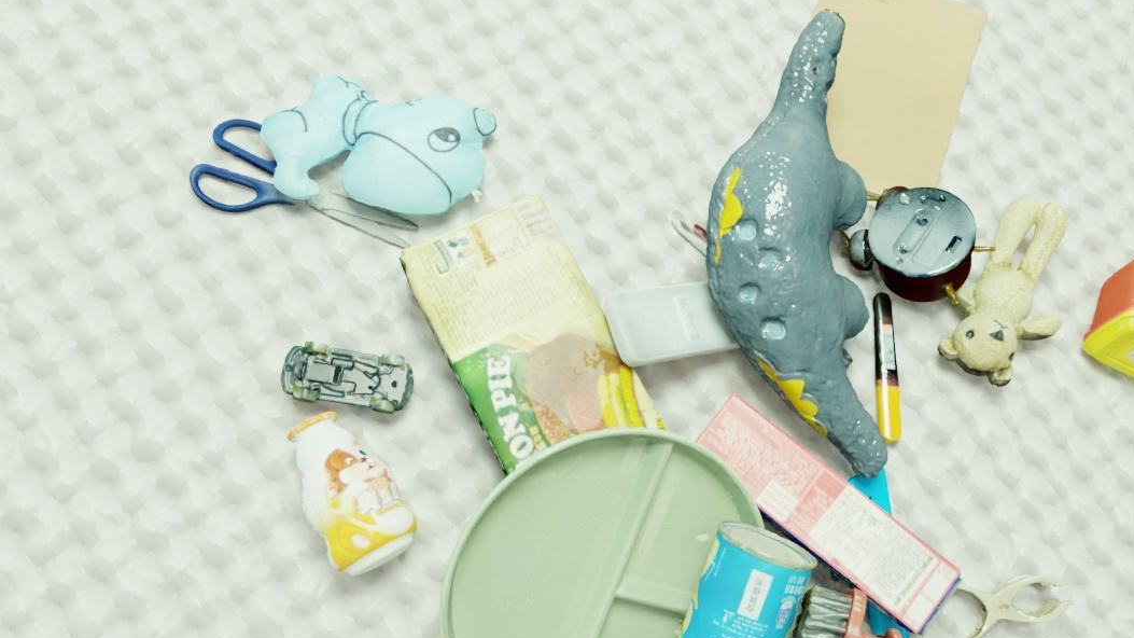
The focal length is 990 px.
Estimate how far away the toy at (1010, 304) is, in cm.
80.0
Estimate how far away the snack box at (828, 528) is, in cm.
71.9
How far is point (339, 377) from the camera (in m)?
0.692
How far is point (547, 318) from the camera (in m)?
0.688
